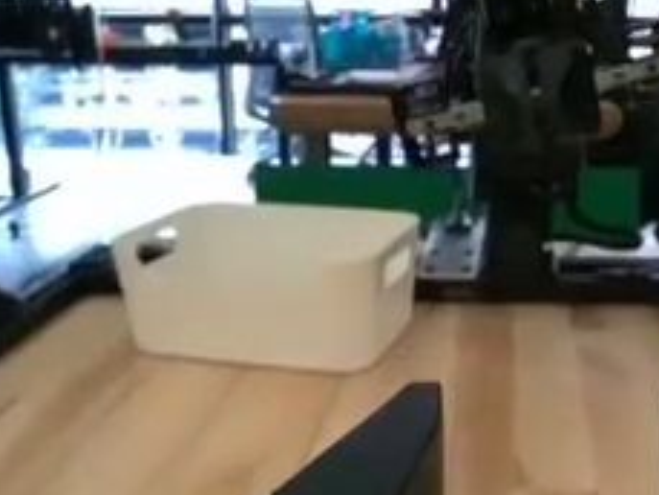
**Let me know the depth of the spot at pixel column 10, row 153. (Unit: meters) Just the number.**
4.24

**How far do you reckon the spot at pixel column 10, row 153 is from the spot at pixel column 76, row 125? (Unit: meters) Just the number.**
0.30

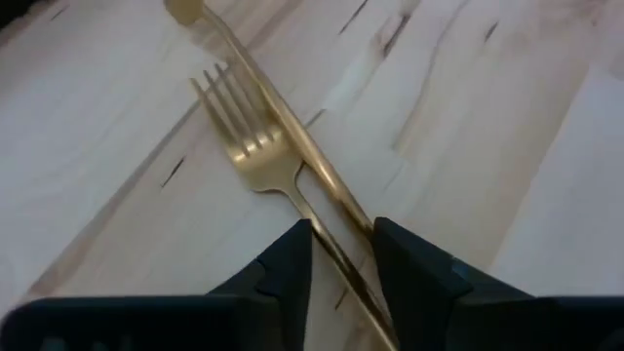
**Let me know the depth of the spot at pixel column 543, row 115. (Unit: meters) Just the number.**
0.09

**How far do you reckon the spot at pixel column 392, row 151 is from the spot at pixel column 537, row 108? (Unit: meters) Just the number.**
0.05

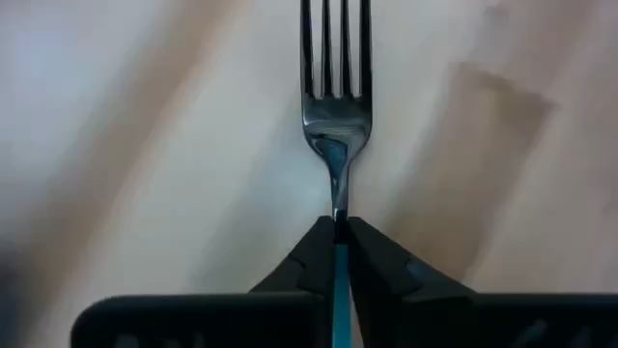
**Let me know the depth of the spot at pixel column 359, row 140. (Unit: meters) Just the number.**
0.12

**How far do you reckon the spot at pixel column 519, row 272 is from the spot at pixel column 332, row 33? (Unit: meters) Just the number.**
0.11

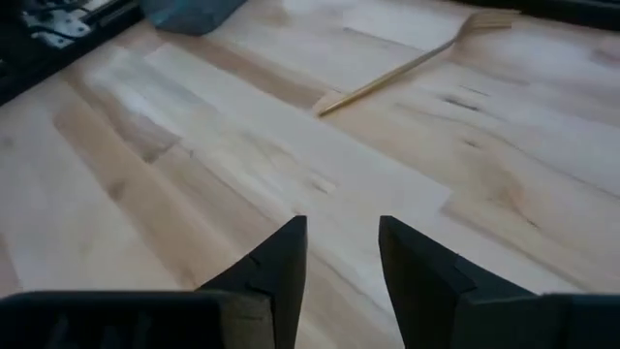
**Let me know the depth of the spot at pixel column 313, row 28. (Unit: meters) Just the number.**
0.39

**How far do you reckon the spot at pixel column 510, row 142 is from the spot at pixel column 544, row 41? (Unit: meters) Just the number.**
0.14

